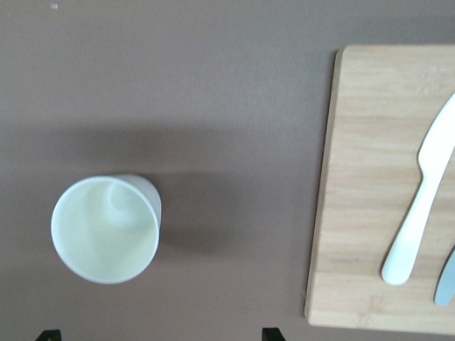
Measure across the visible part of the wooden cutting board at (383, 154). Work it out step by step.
Real span ≈ 23.7 cm
Endpoints: (383, 45), (383, 329)
Apparent span = 329 − 45 = 284 px
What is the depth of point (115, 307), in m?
0.335
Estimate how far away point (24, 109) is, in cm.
29.5
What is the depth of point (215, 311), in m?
0.327
